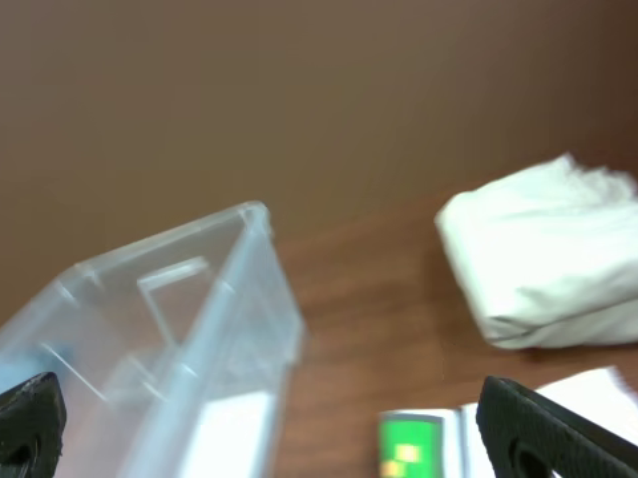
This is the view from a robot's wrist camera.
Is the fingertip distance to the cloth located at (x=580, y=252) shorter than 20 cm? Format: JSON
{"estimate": false}
